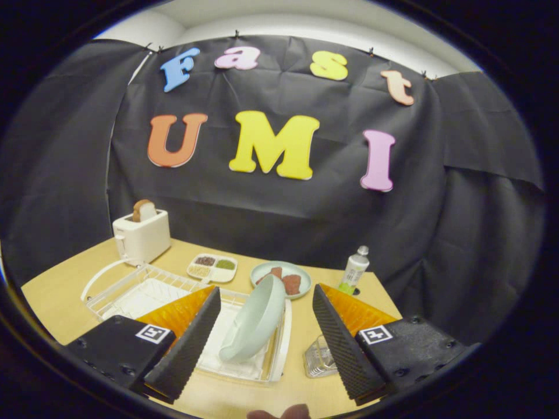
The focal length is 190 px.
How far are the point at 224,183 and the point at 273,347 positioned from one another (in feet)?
2.343

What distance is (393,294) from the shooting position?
0.832 metres

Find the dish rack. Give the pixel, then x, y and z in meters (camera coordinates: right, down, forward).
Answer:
(136,291), at (-0.383, 0.254, 0.344)

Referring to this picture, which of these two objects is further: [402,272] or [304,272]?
[402,272]

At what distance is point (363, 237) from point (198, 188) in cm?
79.3

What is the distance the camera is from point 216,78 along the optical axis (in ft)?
2.127

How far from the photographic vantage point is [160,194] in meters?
0.781

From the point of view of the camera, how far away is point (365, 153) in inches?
28.77

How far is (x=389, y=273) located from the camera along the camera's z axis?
820mm

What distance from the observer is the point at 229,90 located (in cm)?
67.5

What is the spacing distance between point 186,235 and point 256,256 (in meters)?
0.367

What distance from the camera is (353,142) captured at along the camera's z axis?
2.391ft

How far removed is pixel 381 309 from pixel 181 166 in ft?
3.333

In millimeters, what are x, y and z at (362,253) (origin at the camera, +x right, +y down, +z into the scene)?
(227, 135, 462)

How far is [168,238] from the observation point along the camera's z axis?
0.633 m

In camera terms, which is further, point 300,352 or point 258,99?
point 258,99

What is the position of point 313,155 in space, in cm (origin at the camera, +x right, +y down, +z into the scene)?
(14.5, -26.3, 75.3)

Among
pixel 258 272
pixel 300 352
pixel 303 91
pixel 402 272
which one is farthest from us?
pixel 402 272
